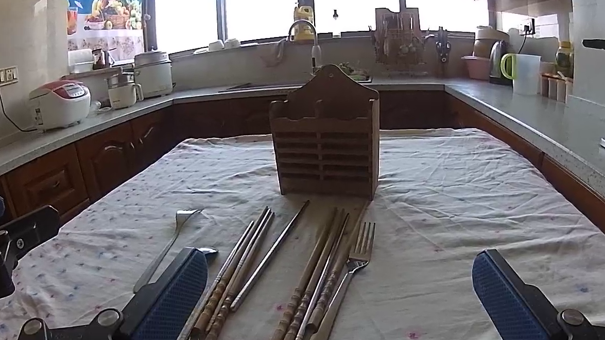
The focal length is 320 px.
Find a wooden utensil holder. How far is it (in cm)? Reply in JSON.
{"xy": [325, 126], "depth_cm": 42.7}
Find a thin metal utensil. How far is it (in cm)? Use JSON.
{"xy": [276, 245], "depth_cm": 33.9}
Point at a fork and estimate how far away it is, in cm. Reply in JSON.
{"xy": [362, 251], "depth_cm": 32.6}
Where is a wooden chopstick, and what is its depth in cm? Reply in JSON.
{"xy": [284, 323], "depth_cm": 22.6}
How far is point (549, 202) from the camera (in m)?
0.376
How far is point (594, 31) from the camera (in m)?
0.633
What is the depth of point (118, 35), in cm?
179.6
